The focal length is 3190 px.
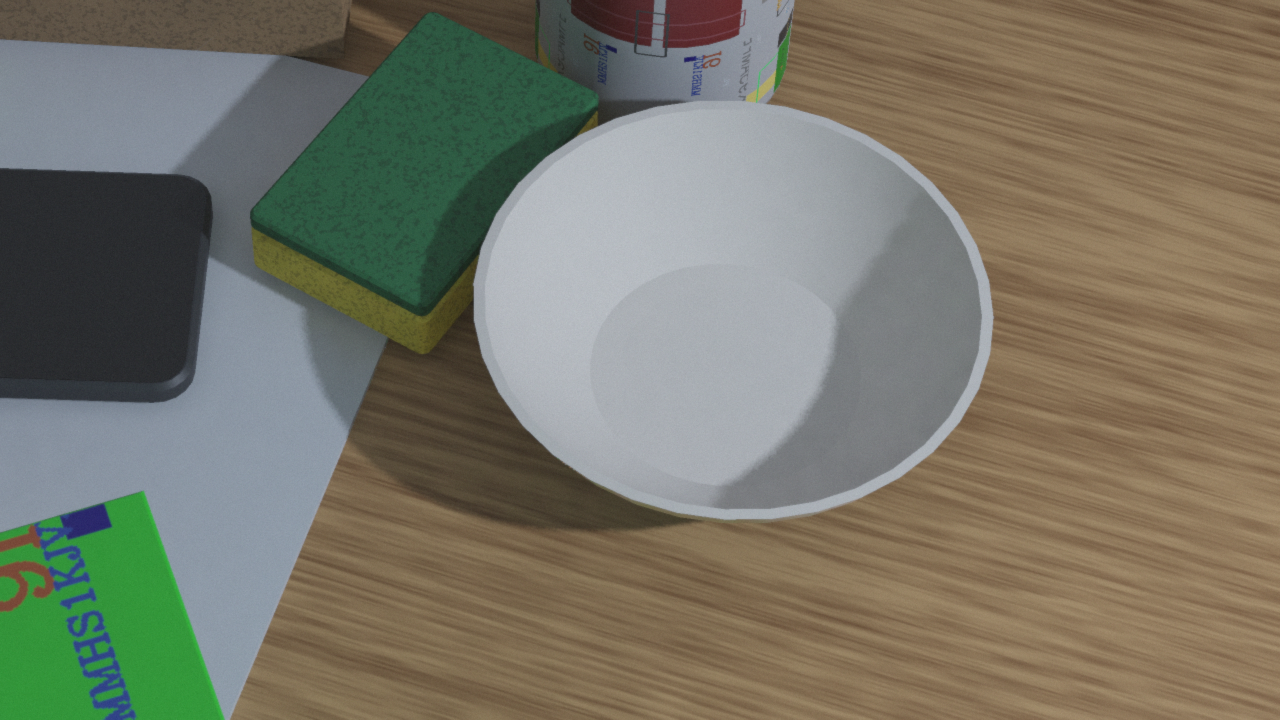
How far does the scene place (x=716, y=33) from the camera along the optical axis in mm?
876

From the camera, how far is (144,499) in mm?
625

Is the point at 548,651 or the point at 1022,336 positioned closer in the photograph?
the point at 548,651

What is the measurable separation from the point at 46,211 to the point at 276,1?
0.295ft

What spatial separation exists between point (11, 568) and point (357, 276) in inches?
9.90

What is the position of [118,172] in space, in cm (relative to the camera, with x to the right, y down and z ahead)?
(-14.6, -5.2, 89.0)

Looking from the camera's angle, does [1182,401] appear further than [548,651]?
Yes

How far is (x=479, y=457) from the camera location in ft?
2.791

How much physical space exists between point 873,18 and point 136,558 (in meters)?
0.396

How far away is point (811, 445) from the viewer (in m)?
0.852

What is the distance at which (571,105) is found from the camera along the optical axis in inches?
34.99

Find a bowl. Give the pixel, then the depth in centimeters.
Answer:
[733,311], 87.7 centimeters

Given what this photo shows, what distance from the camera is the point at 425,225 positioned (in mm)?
862

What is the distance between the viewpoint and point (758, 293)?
2.891 ft

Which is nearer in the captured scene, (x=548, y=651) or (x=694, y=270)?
(x=548, y=651)

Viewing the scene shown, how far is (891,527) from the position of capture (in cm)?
84.3

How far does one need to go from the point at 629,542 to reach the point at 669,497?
1.9 cm

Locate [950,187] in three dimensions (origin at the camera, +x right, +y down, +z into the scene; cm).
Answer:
(8.9, -4.9, 91.1)
